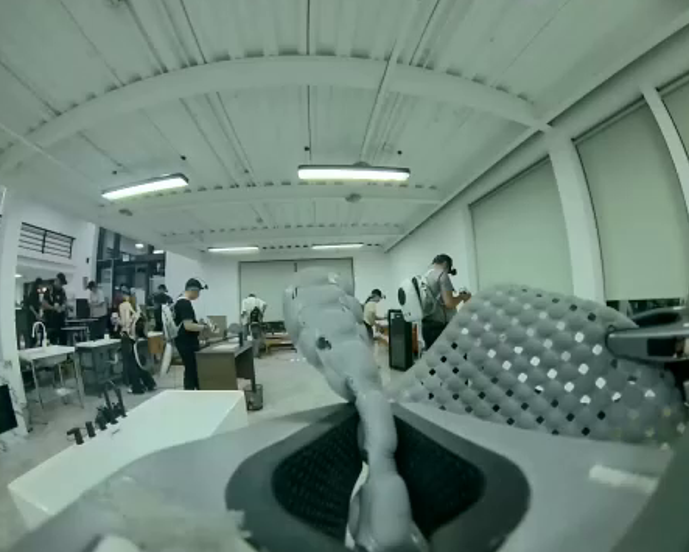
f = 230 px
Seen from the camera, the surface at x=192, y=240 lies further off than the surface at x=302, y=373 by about 2.2 ft.
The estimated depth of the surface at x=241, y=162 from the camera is 8.0 ft.
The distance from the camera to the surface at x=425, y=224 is 14.0 ft.
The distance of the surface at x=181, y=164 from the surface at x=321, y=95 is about 5.9 ft.
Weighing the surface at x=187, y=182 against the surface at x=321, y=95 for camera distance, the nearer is the surface at x=321, y=95.
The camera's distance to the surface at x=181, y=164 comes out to 7.4 ft.
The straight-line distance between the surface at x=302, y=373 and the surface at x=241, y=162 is 11.0 ft.
